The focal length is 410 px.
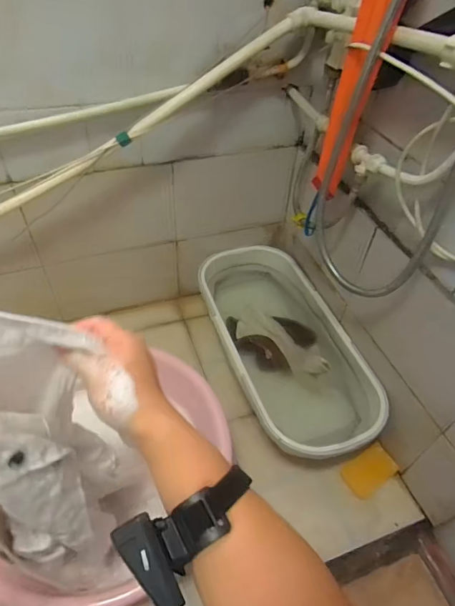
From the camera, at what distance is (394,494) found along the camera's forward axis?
2.593 feet

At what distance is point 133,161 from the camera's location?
2.595 feet

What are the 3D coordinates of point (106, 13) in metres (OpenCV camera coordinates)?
(-0.183, -0.440, 0.621)

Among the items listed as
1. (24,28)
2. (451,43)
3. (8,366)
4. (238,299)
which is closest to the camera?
(8,366)

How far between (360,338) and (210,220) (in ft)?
1.39

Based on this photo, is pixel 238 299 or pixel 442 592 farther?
pixel 238 299

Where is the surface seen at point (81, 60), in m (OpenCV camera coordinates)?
(-0.234, -0.390, 0.656)

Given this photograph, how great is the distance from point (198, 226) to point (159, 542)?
727 millimetres

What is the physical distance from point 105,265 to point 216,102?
464 millimetres

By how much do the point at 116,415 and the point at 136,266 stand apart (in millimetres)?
717

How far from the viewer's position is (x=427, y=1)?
53.5 cm

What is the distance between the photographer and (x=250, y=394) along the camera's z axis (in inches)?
30.73

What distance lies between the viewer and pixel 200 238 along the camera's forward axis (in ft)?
3.17

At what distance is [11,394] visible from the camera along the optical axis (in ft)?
1.25

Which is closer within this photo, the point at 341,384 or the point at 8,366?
the point at 8,366

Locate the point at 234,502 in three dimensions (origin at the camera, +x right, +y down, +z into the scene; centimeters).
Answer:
(0.5, 15.4, 31.4)

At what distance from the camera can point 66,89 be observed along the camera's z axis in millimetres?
680

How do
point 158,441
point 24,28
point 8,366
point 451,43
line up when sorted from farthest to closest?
point 24,28 → point 451,43 → point 8,366 → point 158,441

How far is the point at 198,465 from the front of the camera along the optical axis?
0.33m

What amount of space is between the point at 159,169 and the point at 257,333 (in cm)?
41.7

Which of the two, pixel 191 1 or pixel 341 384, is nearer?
pixel 191 1

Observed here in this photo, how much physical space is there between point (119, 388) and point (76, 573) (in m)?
0.38

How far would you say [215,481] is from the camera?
0.32 metres
